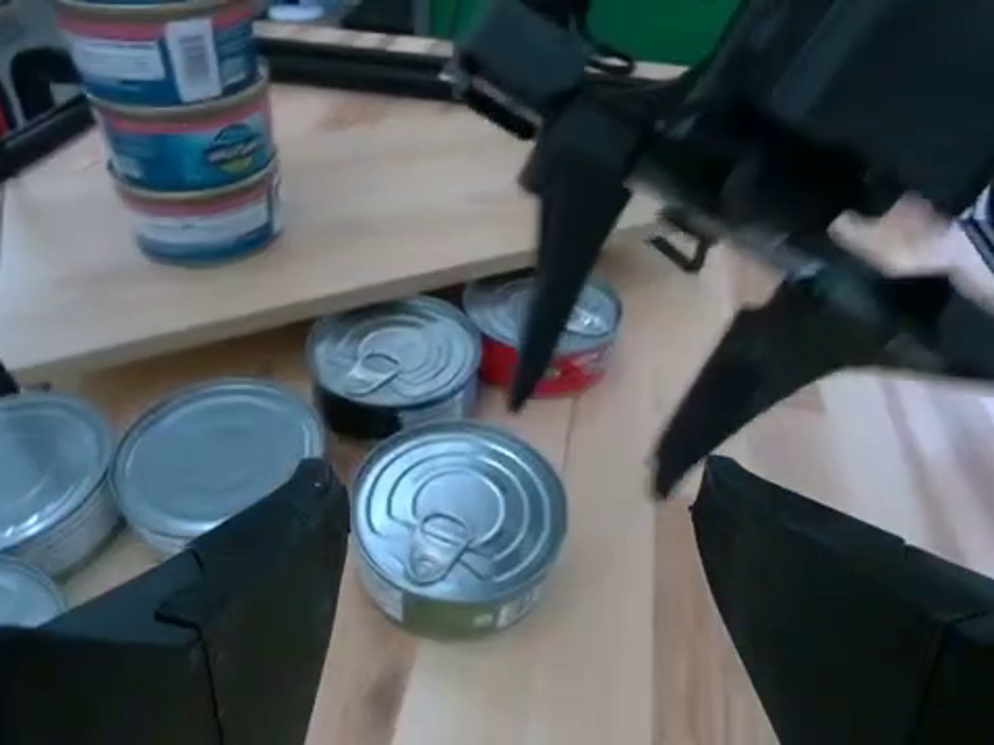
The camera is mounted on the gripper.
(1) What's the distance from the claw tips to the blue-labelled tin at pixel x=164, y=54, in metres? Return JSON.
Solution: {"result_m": 0.255}
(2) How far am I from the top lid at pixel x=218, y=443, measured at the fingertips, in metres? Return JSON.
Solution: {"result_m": 0.207}
